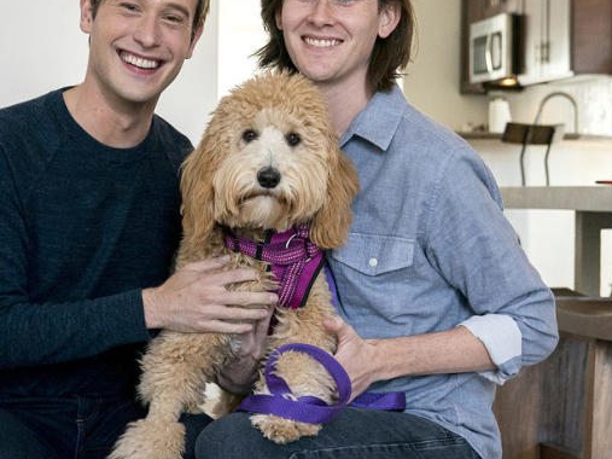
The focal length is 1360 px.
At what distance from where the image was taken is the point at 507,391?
385 centimetres

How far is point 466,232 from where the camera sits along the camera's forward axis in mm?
1932

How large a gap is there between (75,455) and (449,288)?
1.98 feet

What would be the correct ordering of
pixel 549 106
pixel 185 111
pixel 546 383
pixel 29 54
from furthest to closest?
pixel 549 106, pixel 185 111, pixel 546 383, pixel 29 54

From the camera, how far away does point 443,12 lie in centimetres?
1066

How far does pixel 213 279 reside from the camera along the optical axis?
1.83m

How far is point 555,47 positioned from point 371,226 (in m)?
7.38

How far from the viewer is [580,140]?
8.91 m

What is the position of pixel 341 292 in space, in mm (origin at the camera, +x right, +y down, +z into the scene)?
(51, 93, 1990)

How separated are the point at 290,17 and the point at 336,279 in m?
0.39

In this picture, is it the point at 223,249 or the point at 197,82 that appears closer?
the point at 223,249

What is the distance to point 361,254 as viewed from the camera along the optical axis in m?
1.97

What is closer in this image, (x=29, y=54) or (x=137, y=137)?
(x=137, y=137)

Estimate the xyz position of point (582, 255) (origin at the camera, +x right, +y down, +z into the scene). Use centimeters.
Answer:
(95, 9, 472)

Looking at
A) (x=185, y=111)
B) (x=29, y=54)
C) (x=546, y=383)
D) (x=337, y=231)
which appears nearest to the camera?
(x=337, y=231)

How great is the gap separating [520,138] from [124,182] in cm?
565

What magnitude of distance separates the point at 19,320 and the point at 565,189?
257 cm

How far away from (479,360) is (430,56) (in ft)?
29.2

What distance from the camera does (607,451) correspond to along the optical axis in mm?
3357

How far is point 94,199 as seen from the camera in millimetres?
2016

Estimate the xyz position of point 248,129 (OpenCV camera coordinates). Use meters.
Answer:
(-0.08, -0.13, 1.80)

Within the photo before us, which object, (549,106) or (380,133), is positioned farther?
(549,106)

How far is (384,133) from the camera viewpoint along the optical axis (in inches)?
78.2
